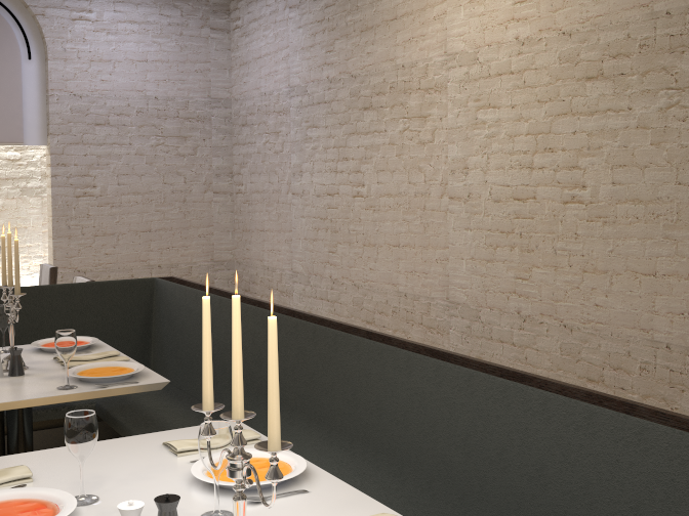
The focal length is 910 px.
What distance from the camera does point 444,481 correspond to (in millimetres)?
2880

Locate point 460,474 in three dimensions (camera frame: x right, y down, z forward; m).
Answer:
(0.35, 0.66, 2.81)

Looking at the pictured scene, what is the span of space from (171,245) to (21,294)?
19.1 ft

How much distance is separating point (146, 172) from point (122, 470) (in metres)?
7.16

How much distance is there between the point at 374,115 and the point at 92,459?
503cm

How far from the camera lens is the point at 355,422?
132 inches

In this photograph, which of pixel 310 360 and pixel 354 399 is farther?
pixel 310 360

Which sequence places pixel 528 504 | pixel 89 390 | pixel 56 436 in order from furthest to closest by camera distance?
pixel 56 436 > pixel 89 390 > pixel 528 504

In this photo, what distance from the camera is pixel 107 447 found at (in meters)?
2.85

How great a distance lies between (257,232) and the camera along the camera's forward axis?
31.1 ft

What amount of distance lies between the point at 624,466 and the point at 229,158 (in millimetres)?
8091

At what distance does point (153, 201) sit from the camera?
9.54 meters

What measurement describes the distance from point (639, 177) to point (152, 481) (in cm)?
343

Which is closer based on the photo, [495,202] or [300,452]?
[300,452]

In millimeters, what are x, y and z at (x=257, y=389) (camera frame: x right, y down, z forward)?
(-388, 588, 4104)

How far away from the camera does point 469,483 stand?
9.10 feet

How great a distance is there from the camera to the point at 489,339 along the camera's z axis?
6.23 meters

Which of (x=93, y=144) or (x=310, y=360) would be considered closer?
(x=310, y=360)

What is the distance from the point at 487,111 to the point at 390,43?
1.36 m

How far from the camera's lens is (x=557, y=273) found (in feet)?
18.4

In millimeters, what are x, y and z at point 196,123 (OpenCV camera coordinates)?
(-1595, -1452, 9716)

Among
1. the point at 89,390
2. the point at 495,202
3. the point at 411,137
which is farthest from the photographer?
the point at 411,137

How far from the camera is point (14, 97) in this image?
29.1 feet
